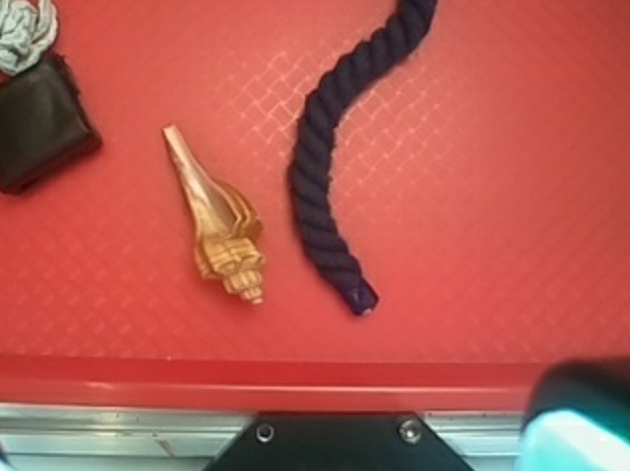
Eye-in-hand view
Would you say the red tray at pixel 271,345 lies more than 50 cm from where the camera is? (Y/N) N
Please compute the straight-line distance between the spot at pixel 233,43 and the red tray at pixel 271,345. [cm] About 13.7 cm.
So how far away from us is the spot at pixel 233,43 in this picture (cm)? Approximately 29.7 cm.
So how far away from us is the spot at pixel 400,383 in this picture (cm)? Looks like 28.4 cm.
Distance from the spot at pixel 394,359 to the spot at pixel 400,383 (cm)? Close to 1.3 cm.
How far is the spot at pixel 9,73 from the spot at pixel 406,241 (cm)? They're about 18.9 cm apart.
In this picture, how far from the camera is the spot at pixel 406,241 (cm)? Its depth is about 29.7 cm.
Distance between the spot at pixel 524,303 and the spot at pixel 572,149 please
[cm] Around 7.4 cm.
